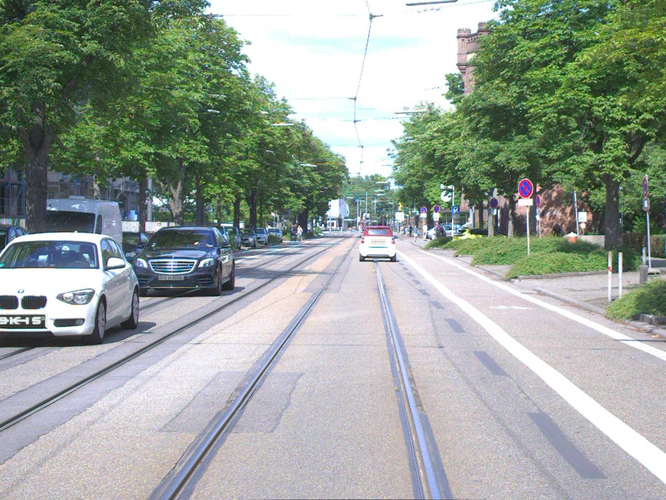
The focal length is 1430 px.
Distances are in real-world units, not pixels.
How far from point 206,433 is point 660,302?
48.3 ft

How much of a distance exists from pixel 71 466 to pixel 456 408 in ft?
13.2

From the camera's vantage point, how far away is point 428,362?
52.2 ft

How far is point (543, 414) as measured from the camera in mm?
11708

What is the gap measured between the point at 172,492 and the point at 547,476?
2290mm

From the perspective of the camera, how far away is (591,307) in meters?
28.4

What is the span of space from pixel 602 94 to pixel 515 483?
34.6 metres

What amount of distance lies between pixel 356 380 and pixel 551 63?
3151 cm

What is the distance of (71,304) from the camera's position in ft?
58.1

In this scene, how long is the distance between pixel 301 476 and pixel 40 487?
1.56m

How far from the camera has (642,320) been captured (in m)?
23.5

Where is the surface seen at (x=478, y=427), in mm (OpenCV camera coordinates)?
(1106, 1335, 10790)

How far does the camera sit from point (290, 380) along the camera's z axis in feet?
45.5

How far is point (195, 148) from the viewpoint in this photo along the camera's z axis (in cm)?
6508

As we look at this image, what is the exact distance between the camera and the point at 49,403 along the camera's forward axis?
1215 centimetres

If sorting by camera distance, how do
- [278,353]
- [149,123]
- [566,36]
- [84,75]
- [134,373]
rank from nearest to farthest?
[134,373], [278,353], [84,75], [566,36], [149,123]

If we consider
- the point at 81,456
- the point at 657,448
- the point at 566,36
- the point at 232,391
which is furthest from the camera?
the point at 566,36

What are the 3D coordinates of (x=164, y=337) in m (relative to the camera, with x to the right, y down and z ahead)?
(-2.27, 1.17, 19.25)

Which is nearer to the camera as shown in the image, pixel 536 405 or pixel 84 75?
pixel 536 405

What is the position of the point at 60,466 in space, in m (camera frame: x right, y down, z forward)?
(-1.70, 1.34, 8.93)

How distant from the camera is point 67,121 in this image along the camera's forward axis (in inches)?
1509

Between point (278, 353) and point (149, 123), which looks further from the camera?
point (149, 123)

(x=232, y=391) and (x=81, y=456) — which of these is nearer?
(x=81, y=456)
